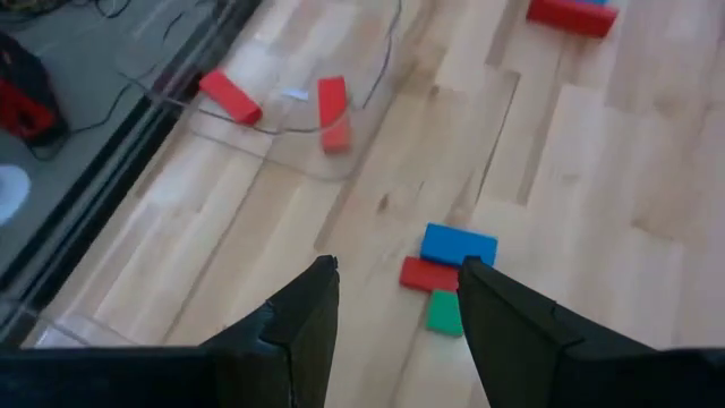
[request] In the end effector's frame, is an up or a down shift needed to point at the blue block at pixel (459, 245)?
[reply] Down.
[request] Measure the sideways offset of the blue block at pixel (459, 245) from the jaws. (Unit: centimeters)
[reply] Right by 6.7 cm.
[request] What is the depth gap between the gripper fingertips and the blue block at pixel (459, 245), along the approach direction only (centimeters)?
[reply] Approximately 18.2 cm.
